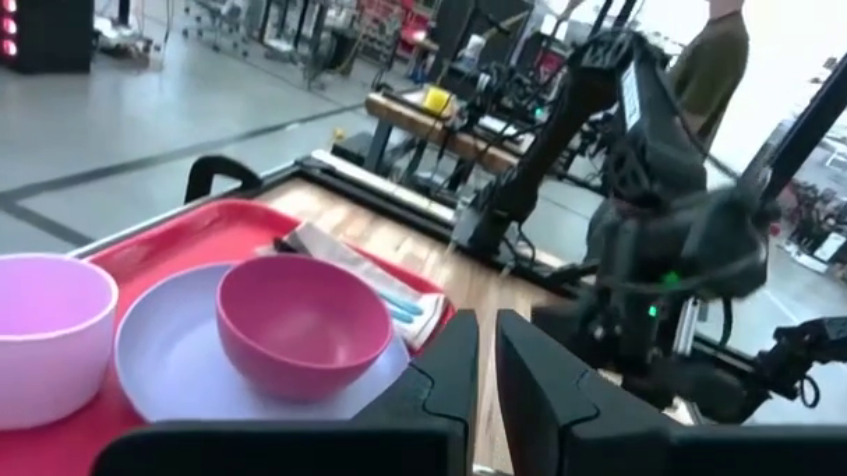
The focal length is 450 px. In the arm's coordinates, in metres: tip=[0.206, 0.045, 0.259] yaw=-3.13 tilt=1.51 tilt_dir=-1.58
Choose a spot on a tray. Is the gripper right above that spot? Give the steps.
Tray: at (48, 454)
Where the gripper would land: below the picture
Offset right in the picture ≈ -0.198 m
Offset up in the picture ≈ 0.125 m
Picture right, in the arm's axes = (cos(yaw), sin(yaw)) = (cos(-3.13), sin(-3.13)) = (-1.000, -0.012)
Picture up, in the arm's axes = (-sin(yaw), cos(yaw)) = (0.012, -1.000)
Move = offset right · picture right + offset up · picture up = -0.198 · (-1.000, -0.012) + 0.125 · (0.012, -1.000) = (0.200, -0.123) m
Goal = tip + move = (0.206, 0.045) + (0.200, -0.123) = (0.406, -0.078) m
Length of the move = √(0.200² + (-0.123)²) = 0.235 m
Lined up (within 0.02 m)? 0.235 ≥ 0.02, so no
